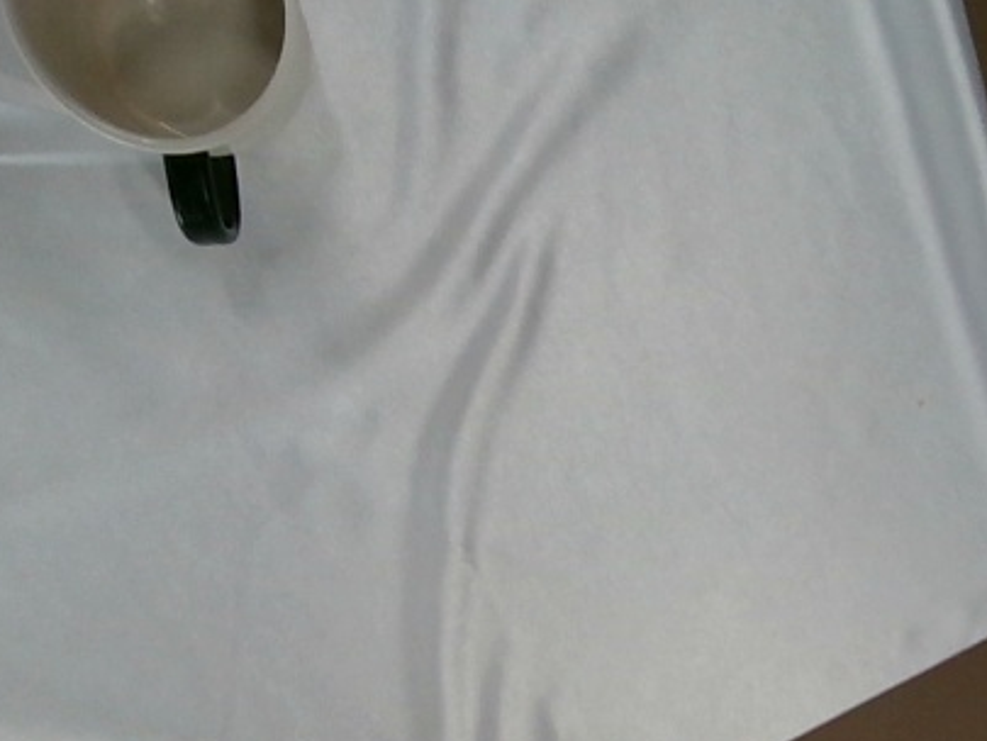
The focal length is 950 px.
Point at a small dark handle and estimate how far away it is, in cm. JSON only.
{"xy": [203, 184], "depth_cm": 35.1}
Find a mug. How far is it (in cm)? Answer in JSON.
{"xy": [159, 25], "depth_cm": 38.8}
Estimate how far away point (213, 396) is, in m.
0.434
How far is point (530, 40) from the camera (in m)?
0.419
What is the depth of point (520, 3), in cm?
41.5
